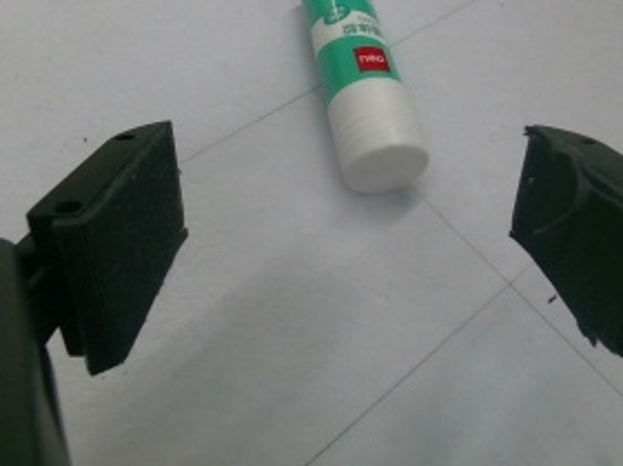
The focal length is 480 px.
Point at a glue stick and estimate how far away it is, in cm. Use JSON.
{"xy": [373, 125], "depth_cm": 13.6}
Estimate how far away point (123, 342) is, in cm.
8.1
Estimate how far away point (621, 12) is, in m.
0.200
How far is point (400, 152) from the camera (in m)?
0.134
